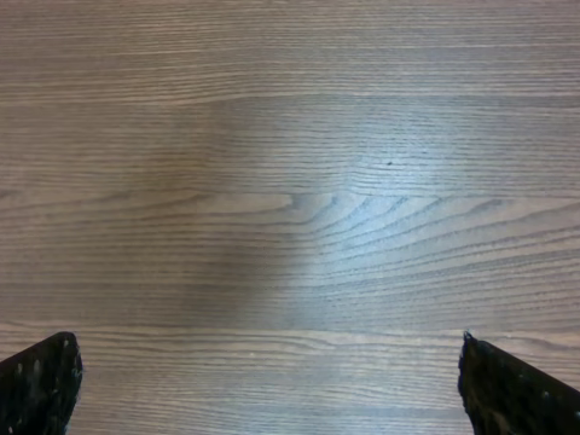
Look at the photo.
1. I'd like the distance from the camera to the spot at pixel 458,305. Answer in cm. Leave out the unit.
35.9
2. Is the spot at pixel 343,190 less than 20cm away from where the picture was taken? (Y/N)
N.
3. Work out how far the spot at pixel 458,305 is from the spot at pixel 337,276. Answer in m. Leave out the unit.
0.113
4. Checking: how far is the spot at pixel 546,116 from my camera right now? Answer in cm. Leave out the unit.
35.6
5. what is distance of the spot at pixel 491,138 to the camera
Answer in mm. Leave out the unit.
356
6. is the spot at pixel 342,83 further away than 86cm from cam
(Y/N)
N.
